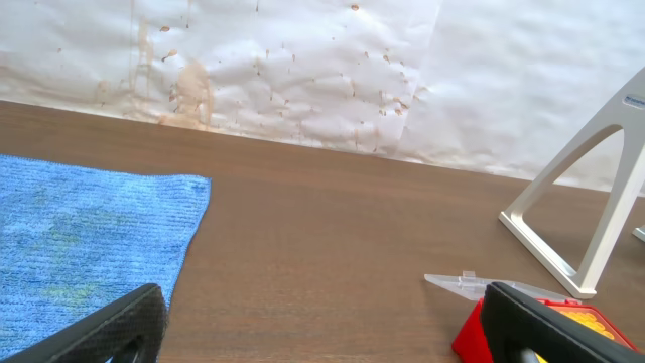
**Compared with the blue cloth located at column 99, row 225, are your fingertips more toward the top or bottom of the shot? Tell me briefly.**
The fingertips are nearer the bottom of the shot than the blue cloth located at column 99, row 225.

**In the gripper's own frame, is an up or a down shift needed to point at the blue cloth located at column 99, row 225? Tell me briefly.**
Move the gripper down.

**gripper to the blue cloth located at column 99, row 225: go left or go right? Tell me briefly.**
The blue cloth located at column 99, row 225? left.

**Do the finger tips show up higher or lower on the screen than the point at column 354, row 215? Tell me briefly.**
The finger tips are lower in the photo.

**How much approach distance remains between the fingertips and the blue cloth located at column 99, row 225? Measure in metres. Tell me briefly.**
0.194 meters.

